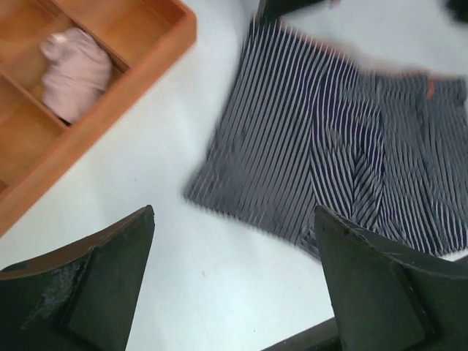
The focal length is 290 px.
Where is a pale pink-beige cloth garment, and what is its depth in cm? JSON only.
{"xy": [75, 80], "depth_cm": 27.5}
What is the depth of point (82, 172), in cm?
30.1
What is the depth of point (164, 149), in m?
0.32
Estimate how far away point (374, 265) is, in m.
0.08
